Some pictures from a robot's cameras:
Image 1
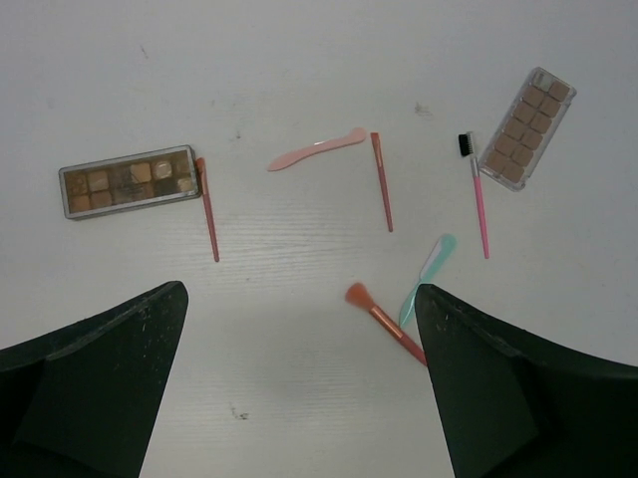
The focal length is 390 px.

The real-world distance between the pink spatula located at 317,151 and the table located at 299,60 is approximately 10.1 centimetres.
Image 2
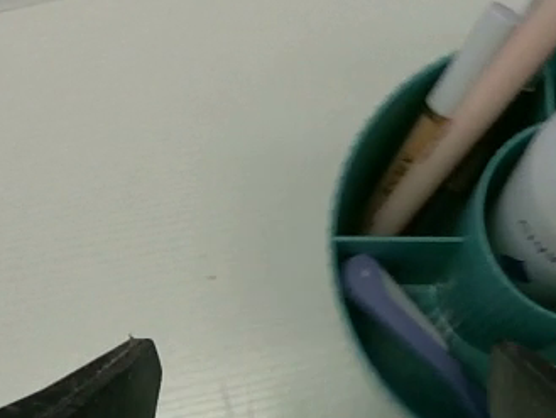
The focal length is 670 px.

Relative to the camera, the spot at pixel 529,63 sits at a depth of 20.5 centimetres.
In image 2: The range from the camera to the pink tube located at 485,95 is 21.4 centimetres.
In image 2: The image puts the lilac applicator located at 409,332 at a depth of 22.4 centimetres.
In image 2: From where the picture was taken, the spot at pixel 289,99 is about 33.3 centimetres away.
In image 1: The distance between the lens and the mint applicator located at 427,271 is 39.0 centimetres.
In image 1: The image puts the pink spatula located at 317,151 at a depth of 39.3 centimetres.
